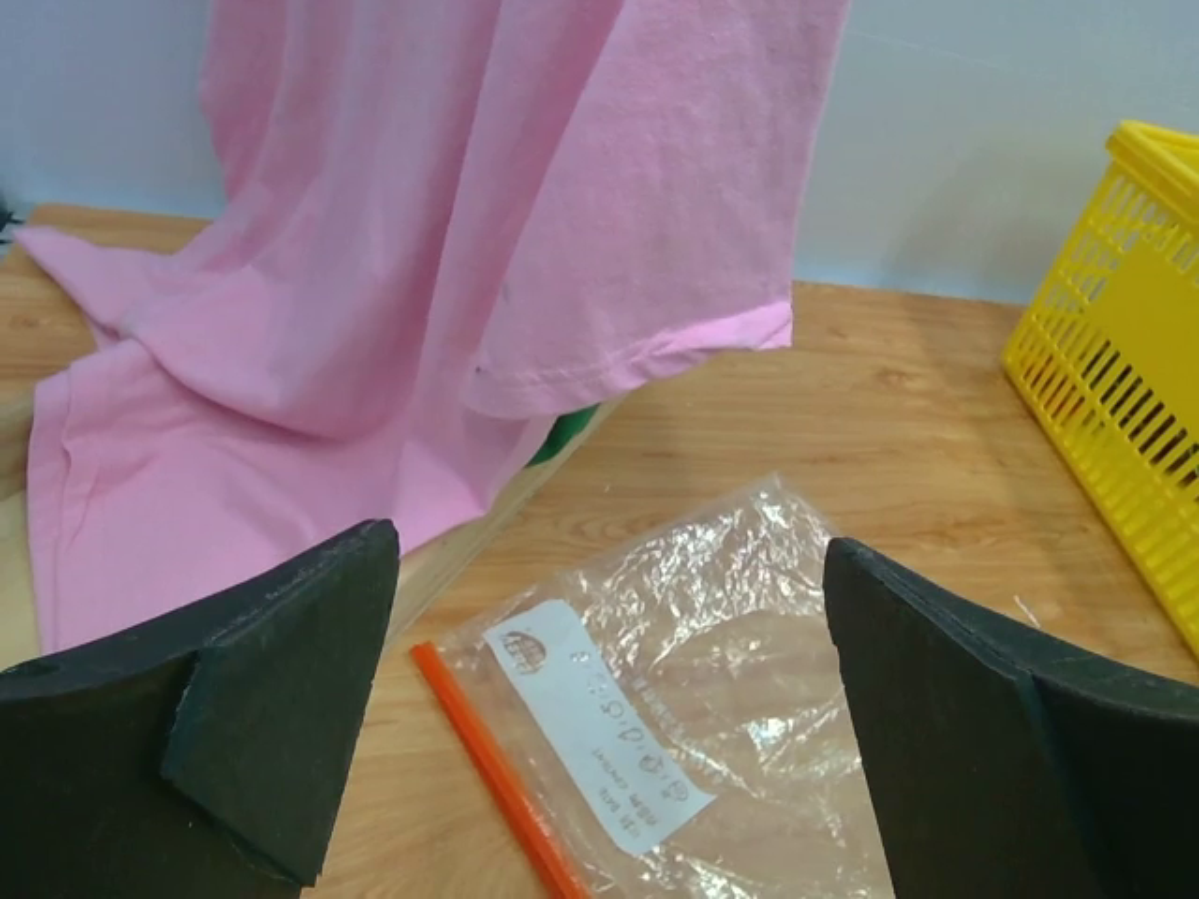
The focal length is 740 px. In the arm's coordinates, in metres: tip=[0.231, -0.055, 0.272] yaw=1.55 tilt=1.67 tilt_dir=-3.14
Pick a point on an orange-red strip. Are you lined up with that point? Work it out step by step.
Orange-red strip: pixel (555, 871)
Spot straight below the gripper: (479, 897)
Offset right in the image ≈ 0.033 m
Offset up in the image ≈ 0.013 m
Image right, in the arm's axes = (cos(yaw), sin(yaw)) = (cos(1.55), sin(1.55)) = (0.021, 1.000)
Image up, in the arm's axes = (-sin(yaw), cos(yaw)) = (-1.000, 0.021)
Move = offset right × image right + offset up × image up = 0.033 × (0.021, 1.000) + 0.013 × (-1.000, 0.021) = (-0.012, 0.033) m
Goal = tip + move = (0.231, -0.055) + (-0.012, 0.033) = (0.219, -0.022) m
Distance to move = √((-0.012)² + 0.033²) = 0.035 m
Lined up (within 0.02 m)? 0.035 ≥ 0.02, so no
